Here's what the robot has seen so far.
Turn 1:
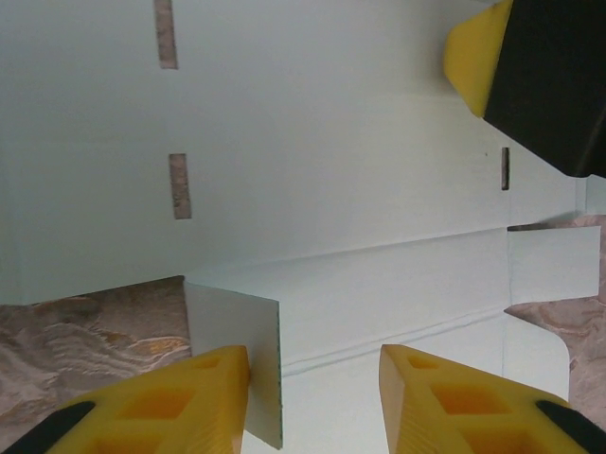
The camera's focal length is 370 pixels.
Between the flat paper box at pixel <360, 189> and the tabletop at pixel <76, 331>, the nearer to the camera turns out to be the tabletop.
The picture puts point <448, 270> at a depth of 16.6 cm.
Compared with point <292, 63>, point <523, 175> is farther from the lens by 5.5 cm.
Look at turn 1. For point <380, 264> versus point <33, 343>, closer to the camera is point <33, 343>.
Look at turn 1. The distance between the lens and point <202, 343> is 11.6 cm.
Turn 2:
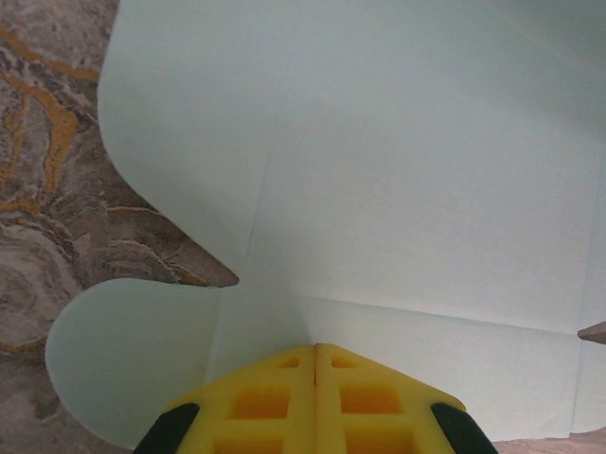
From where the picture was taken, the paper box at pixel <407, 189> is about 11.0 cm away.
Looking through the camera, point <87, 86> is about 7.5 cm away.
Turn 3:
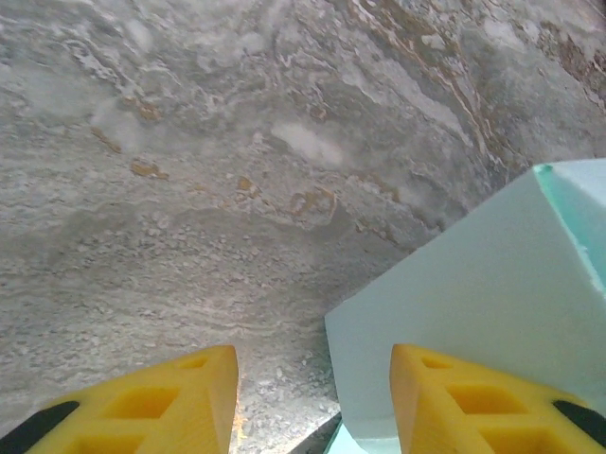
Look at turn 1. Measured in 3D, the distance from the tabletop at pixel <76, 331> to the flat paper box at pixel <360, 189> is 10.5 cm.
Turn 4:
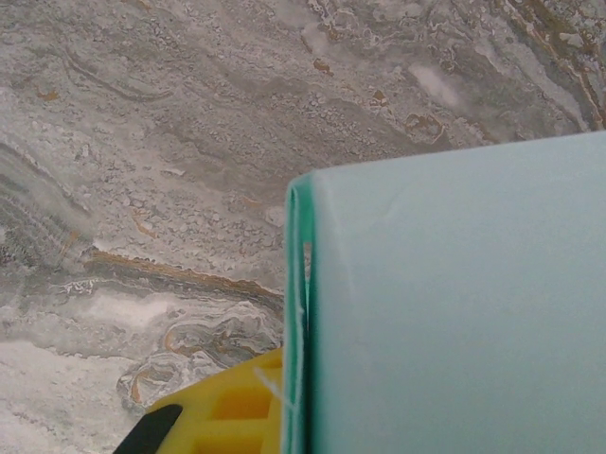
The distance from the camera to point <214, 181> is 18.2 cm.
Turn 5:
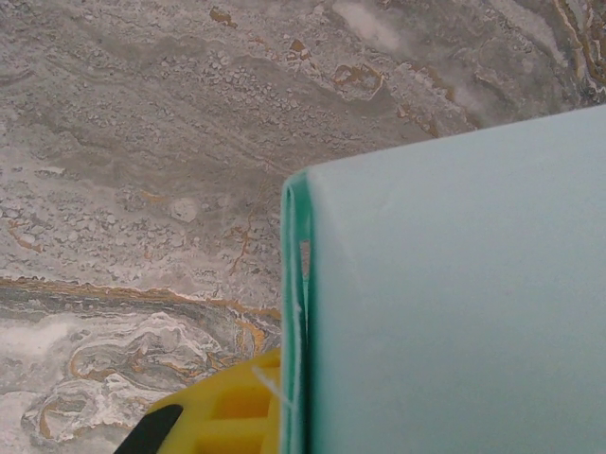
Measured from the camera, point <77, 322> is 15.1 cm away.
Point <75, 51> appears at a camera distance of 14.7 cm.
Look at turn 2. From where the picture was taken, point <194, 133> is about 8.4 cm away.
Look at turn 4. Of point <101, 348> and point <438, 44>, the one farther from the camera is point <438, 44>.
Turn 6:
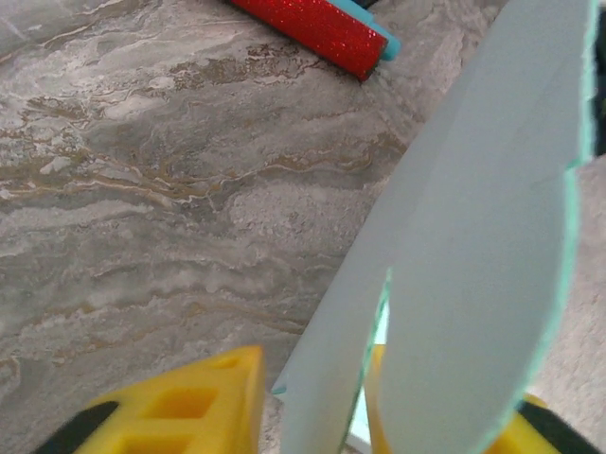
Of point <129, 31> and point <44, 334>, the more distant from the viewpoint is point <129, 31>.
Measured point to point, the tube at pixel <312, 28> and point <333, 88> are 5.1 cm apart.
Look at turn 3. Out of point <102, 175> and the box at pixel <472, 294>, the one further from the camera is point <102, 175>.
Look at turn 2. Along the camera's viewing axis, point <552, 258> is 14.0 cm out.
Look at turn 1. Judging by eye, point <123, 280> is 11.1 cm from the camera.
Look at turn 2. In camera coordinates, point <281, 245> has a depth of 9.3 cm.
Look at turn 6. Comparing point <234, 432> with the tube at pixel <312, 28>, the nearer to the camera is point <234, 432>.
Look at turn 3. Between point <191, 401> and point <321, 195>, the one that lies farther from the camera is point <321, 195>.
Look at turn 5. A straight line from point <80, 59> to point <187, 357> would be 13.0 cm long.
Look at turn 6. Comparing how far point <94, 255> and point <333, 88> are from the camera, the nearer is point <94, 255>.
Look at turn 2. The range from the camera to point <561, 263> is 14.3 cm.
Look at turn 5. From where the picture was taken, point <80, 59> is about 14.8 cm away.
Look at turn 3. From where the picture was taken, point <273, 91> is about 14.5 cm away.
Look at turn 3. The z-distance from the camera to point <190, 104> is 13.0 cm.
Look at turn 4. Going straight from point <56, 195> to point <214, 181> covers 7.2 cm.
